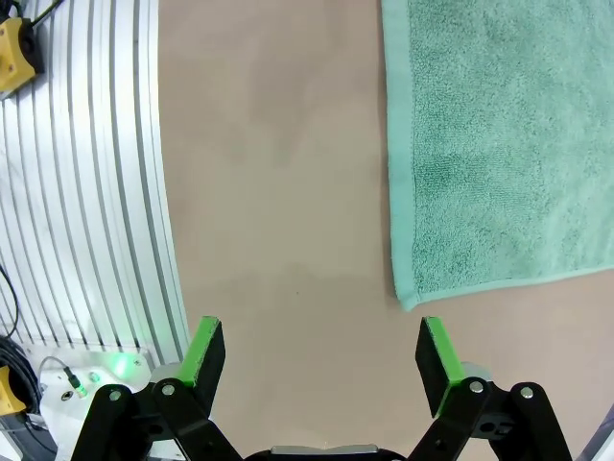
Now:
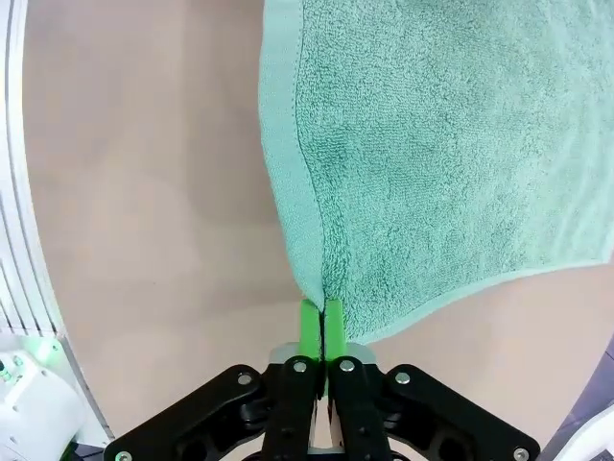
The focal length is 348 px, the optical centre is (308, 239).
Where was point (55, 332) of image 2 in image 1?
[137, 348]
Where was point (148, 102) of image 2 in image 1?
[304, 133]
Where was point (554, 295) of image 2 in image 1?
[605, 292]
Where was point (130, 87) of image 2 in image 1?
[287, 118]
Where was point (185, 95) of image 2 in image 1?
[339, 129]
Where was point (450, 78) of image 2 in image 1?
[538, 117]
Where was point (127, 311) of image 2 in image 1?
[265, 322]
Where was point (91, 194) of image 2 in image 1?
[242, 214]
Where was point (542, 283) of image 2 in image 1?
[597, 282]
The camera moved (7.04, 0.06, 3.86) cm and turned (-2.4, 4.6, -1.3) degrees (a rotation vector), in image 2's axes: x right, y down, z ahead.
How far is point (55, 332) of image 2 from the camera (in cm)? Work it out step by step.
Same point in image 1: (137, 348)
Lens distortion: too large to triangulate
Depth by eye ≈ 36.2 cm
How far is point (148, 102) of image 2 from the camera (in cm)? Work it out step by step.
Same point in image 1: (304, 133)
Lens distortion: too large to triangulate
Depth by eye ≈ 16.6 cm
